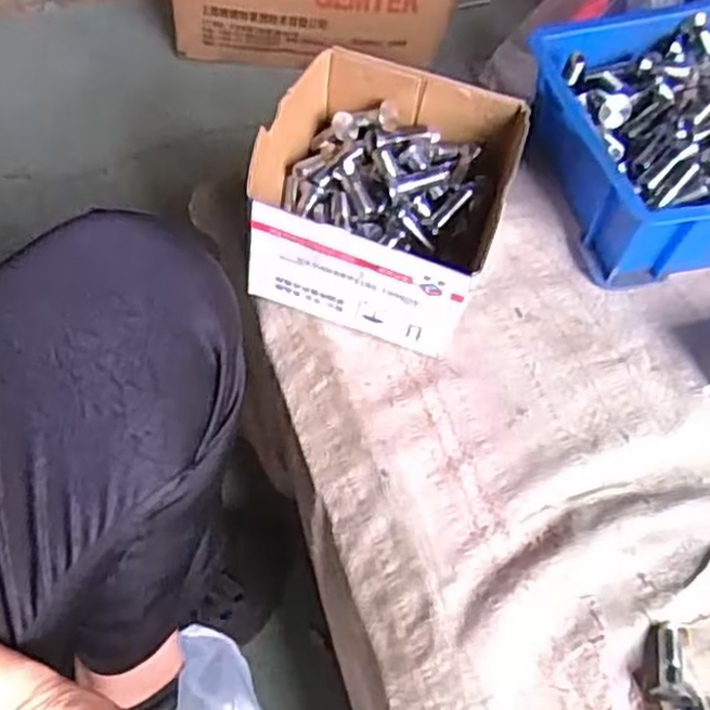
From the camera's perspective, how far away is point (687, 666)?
0.41 m

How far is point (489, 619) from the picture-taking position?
402 millimetres

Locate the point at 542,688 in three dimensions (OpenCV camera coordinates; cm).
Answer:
(9.1, 16.4, 39.2)

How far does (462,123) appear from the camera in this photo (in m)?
0.52

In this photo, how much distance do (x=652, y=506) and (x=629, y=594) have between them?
0.06 m

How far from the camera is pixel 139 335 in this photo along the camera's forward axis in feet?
1.19

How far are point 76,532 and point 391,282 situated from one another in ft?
0.69

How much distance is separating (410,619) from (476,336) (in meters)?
0.18

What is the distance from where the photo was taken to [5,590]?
360mm

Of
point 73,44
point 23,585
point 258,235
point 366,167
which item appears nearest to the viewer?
point 23,585

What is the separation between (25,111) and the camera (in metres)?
1.10

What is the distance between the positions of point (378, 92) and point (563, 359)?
20.6 cm

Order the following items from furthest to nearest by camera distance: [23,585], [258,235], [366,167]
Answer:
[366,167] > [258,235] > [23,585]

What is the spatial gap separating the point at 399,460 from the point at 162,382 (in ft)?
0.48

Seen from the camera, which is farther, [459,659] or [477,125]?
[477,125]

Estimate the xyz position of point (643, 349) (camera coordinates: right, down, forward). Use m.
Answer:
(0.179, -0.003, 0.509)

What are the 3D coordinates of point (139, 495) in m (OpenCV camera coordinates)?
(-0.105, 0.069, 0.375)

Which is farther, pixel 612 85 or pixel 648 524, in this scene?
pixel 612 85

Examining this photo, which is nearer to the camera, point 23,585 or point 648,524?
point 23,585

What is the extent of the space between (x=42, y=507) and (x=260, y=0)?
851 millimetres

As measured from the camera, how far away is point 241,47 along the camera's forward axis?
1.07 metres

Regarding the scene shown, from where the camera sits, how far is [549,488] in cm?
45.3

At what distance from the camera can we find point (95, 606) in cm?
46.0
